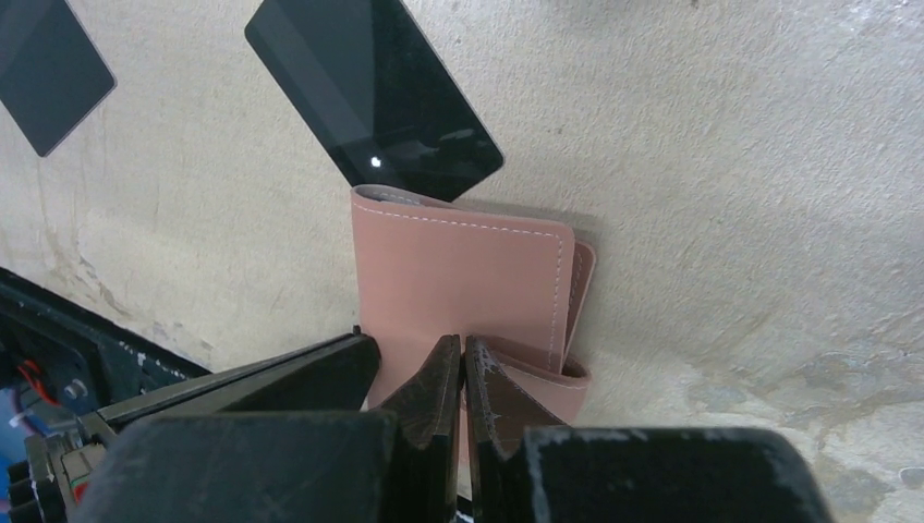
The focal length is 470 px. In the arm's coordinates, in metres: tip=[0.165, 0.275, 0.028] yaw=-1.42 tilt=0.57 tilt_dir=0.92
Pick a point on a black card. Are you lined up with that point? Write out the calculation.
Black card: pixel (344, 51)
Where the gripper would land: (491, 318)
Error right in the image ≈ -0.049 m
Error up in the image ≈ 0.086 m
Image right, in the arm's axes = (cos(yaw), sin(yaw)) = (cos(-1.42), sin(-1.42)) = (0.150, -0.989)
Image up, in the arm's axes = (-sin(yaw), cos(yaw)) = (0.989, 0.150)
Move = error right × image right + error up × image up = -0.049 × (0.150, -0.989) + 0.086 × (0.989, 0.150) = (0.078, 0.061) m
Target = tip + move = (0.165, 0.275) + (0.078, 0.061) = (0.243, 0.336) m
Length of the move = √(0.078² + 0.061²) = 0.099 m
Lined up (within 0.02 m)? 0.099 ≥ 0.02, so no
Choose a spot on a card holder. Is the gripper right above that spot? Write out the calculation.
Card holder: pixel (463, 271)
Where the gripper would land: (491, 318)
Error right in the image ≈ -0.005 m
Error up in the image ≈ 0.023 m
Image right, in the arm's axes = (cos(yaw), sin(yaw)) = (cos(-1.42), sin(-1.42)) = (0.150, -0.989)
Image up, in the arm's axes = (-sin(yaw), cos(yaw)) = (0.989, 0.150)
Move = error right × image right + error up × image up = -0.005 × (0.150, -0.989) + 0.023 × (0.989, 0.150) = (0.022, 0.008) m
Target = tip + move = (0.165, 0.275) + (0.022, 0.008) = (0.187, 0.283) m
Length of the move = √(0.022² + 0.008²) = 0.023 m
Lined up (within 0.02 m)? 0.023 ≥ 0.02, so no
